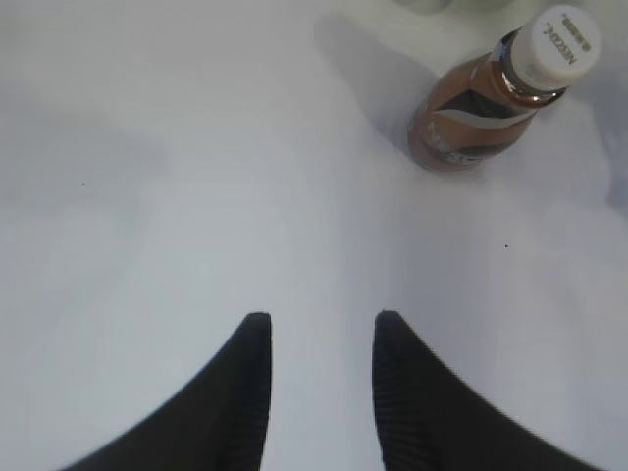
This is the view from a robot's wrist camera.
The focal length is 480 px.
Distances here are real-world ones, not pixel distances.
Measured point to point, the spot at [13, 44] and the spot at [440, 219] are three hundred thirty-eight millimetres apart.
The spot at [142, 364] is at a depth of three hundred forty-two millimetres.
The spot at [13, 44] has a depth from the camera of three hundred fifty-five millimetres.
